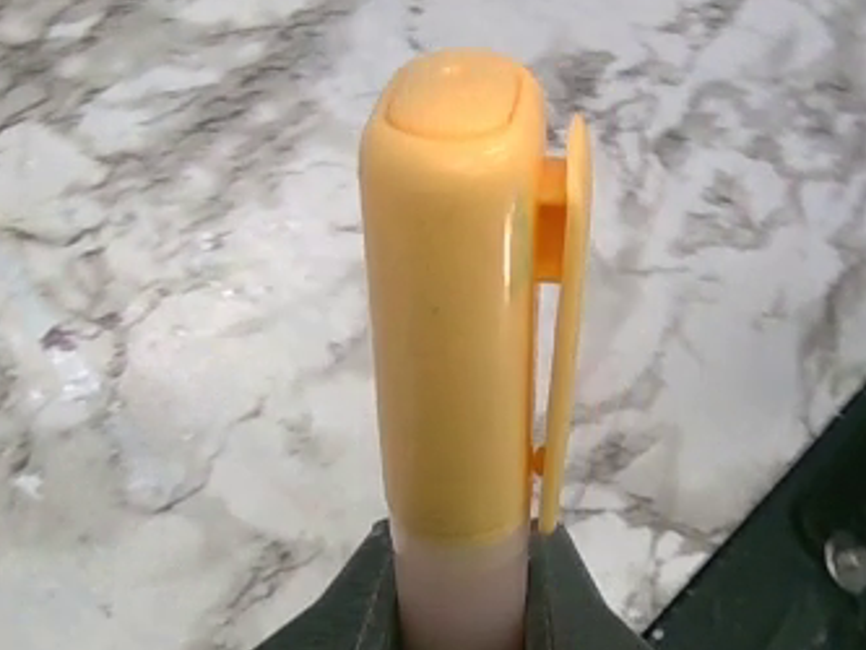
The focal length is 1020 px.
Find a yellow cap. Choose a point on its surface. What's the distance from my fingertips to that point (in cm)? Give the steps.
Where the fingertips would meet: at (474, 542), depth: about 14.9 cm
Yellow cap: at (474, 219), depth: about 7.8 cm
Forward = object depth - fingertip depth = 7.8 - 14.9 = -7.1 cm
Right of the fingertips: about 0.3 cm
Down from the fingertips: about -3.4 cm
Distance = sqrt(forward^2 + right^2 + down^2) = sqrt((-7.1)^2 + 0.3^2 + (-3.4)^2) = 7.9 cm
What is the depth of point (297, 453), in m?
0.35
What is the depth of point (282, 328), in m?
0.36
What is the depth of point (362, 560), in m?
0.12
